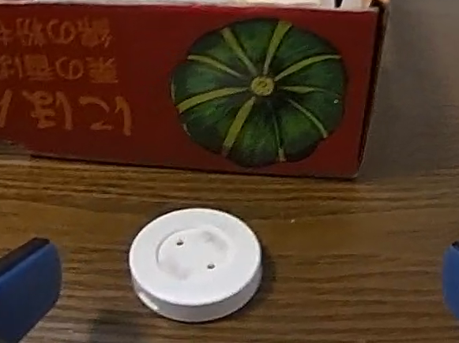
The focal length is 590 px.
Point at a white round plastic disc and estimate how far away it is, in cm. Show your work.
Position in the image: (194, 274)
Opposite edges: (128, 265), (263, 265)
Apparent size = 263 − 128 = 135 px
Actual size ≈ 4.1 cm
Depth = focal length × actual size ÷ apparent size = 590 × 4.1 ÷ 135 = 17.9 cm
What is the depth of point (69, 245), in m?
0.188
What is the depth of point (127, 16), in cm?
18.3
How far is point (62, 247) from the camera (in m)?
0.187
